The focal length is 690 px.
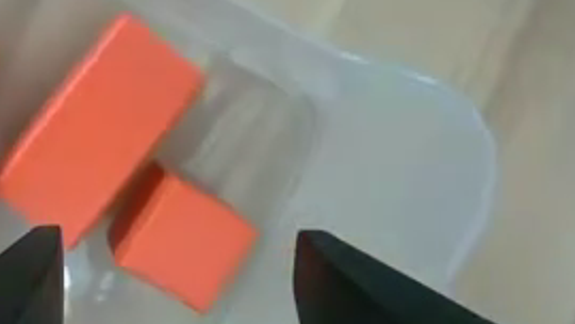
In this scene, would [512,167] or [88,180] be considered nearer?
[88,180]

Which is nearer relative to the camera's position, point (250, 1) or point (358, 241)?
point (250, 1)

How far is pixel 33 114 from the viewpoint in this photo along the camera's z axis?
0.203m

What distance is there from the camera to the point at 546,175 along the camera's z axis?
26.6cm

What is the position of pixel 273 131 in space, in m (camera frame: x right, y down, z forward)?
(-0.006, -0.010, 0.230)

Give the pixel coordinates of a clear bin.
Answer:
[386, 160]

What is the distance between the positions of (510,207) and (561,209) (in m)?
0.020

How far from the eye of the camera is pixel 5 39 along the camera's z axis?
19.6cm

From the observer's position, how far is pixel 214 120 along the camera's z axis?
223 mm

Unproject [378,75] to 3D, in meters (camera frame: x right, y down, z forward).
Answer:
(0.028, -0.028, 0.238)

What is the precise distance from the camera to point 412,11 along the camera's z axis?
237 mm

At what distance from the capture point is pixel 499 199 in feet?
0.859

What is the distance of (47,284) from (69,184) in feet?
0.335

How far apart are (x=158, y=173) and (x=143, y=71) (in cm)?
3.4

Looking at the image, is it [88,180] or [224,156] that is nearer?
[88,180]

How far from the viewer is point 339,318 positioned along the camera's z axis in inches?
3.61

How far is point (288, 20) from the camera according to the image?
0.734 feet

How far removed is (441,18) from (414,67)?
0.059ft
